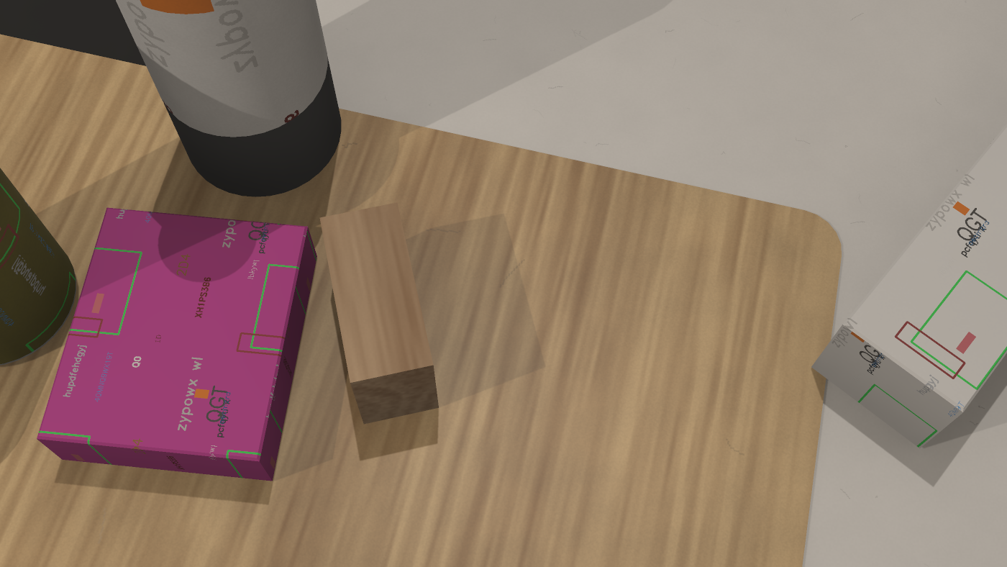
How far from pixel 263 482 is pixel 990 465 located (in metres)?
0.24

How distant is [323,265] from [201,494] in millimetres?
91

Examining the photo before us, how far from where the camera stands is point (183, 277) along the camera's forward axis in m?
0.36

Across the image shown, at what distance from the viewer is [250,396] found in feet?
1.12

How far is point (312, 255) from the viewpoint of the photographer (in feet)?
1.25

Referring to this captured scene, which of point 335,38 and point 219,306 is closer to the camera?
point 219,306

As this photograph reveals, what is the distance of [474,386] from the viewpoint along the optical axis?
0.37 m

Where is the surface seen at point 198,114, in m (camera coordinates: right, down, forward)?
(-0.101, -0.056, 0.354)

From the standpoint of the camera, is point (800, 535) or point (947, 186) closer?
point (800, 535)

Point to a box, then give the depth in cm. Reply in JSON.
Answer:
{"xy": [183, 345], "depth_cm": 34.8}

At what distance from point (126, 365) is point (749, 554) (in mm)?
209

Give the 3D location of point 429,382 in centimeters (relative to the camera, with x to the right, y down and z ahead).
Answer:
(-2.4, 3.2, 34.1)

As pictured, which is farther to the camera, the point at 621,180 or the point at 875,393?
the point at 621,180

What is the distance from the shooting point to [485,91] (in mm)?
424

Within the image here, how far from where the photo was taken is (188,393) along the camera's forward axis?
13.40 inches

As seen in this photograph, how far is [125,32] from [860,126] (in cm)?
71.6

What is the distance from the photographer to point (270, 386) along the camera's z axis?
0.34 m

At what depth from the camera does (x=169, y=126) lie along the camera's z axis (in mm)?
413
